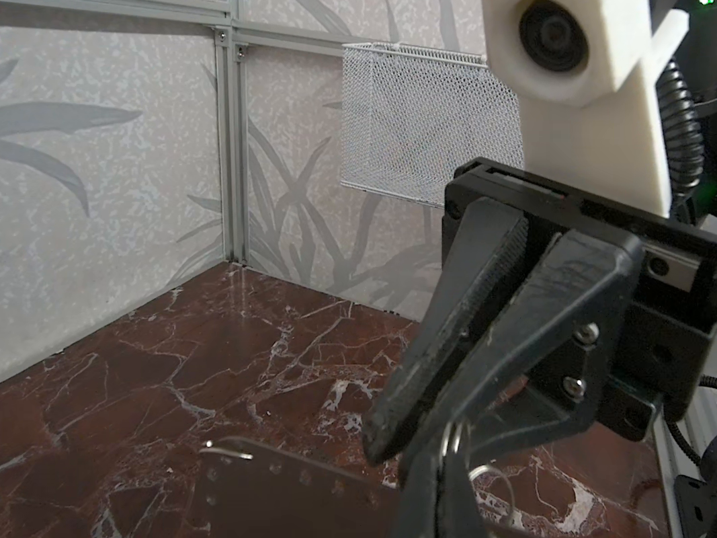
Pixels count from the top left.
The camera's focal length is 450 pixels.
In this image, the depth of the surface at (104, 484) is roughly 47.9 cm.
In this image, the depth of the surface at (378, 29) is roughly 65.5 cm.
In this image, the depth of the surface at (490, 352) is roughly 11.7 cm.
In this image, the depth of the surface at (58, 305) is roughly 67.0 cm.
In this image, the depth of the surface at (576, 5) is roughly 8.6 cm.
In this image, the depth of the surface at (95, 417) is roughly 54.7 cm.
